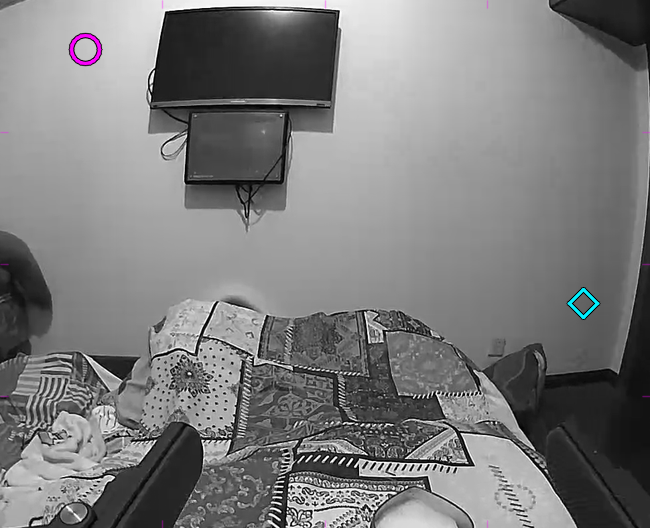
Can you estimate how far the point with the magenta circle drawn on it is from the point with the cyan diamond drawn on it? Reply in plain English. Around 2.79m.
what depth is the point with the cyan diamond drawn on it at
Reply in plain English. Somewhere near 1.89m.
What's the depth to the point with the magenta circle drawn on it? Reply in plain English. Close to 1.46m.
